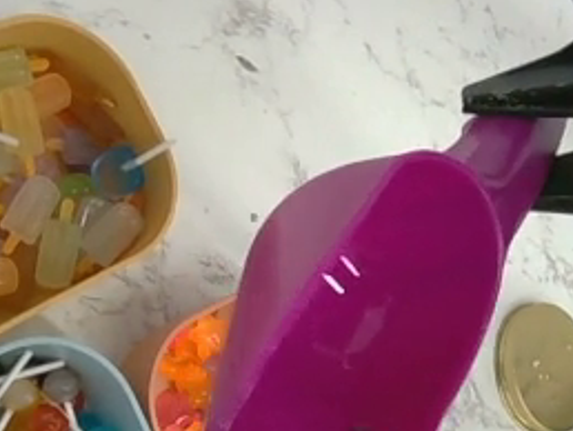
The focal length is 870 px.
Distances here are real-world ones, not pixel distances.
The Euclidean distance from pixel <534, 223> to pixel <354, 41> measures 18cm.
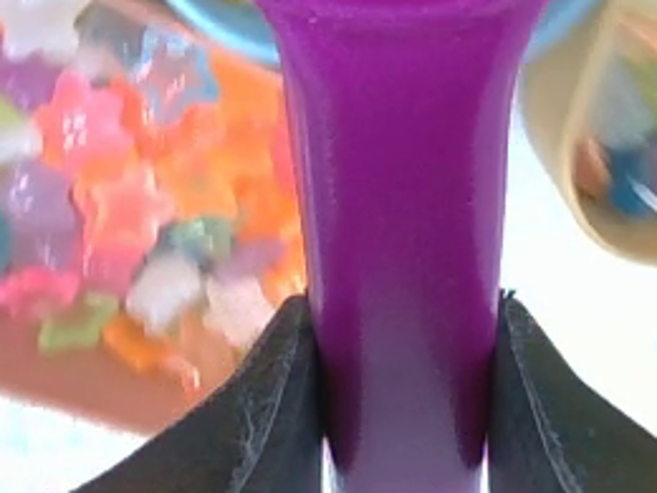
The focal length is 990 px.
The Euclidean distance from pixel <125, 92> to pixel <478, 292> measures 13cm.
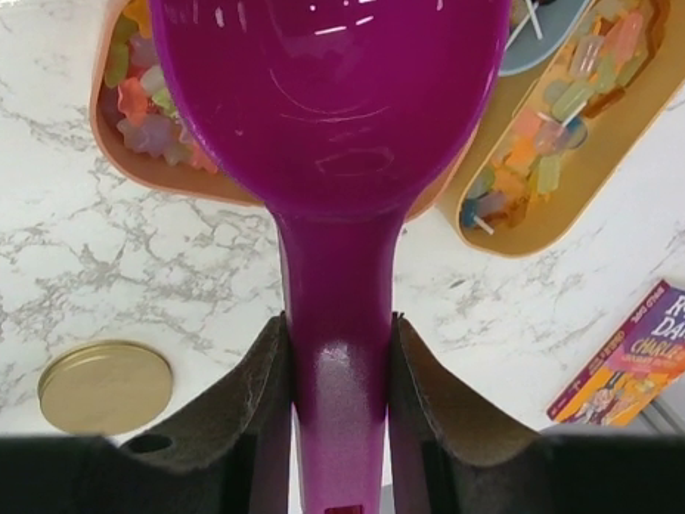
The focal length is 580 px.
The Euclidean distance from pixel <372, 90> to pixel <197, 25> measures 3cm.
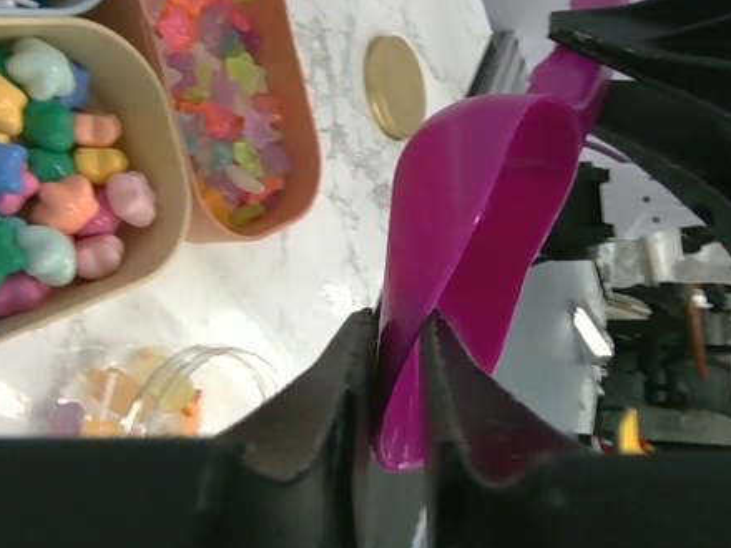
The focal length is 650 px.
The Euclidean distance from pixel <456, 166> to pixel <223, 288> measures 24cm.
